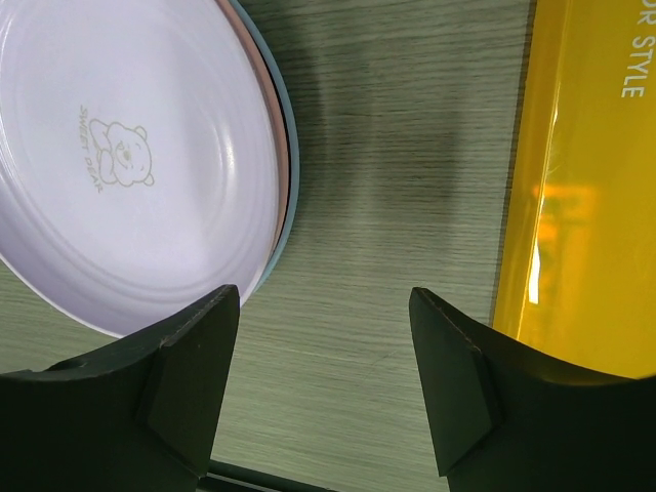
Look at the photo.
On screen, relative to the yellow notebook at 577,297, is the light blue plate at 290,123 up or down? Up
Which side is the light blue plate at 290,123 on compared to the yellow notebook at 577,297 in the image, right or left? Left
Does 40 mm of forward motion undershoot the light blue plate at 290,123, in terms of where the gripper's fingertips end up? Yes
